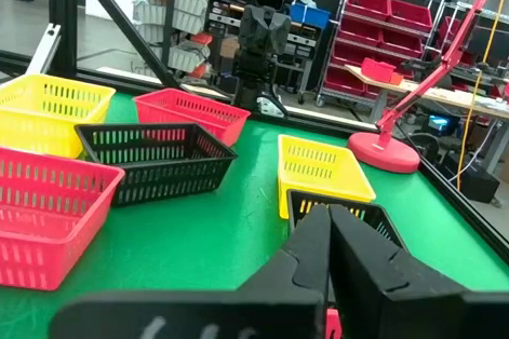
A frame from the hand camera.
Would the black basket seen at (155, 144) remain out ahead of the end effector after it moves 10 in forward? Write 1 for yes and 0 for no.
1
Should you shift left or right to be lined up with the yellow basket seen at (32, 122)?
left
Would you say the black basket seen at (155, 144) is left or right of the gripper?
left
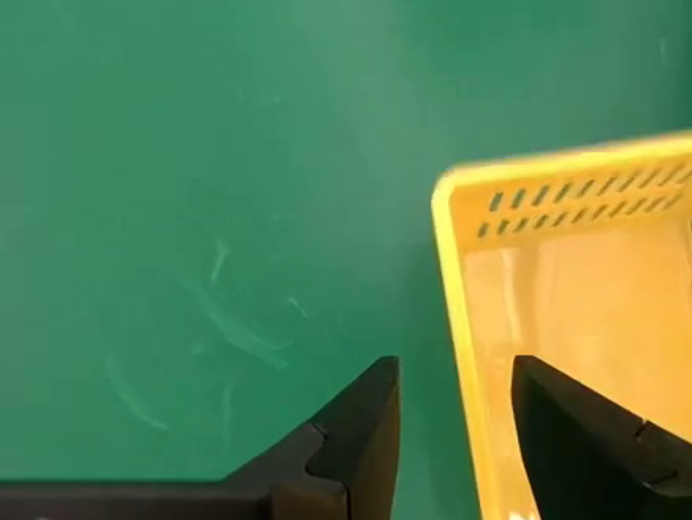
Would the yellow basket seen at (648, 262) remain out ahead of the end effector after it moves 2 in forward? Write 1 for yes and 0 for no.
1
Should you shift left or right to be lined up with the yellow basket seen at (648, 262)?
right
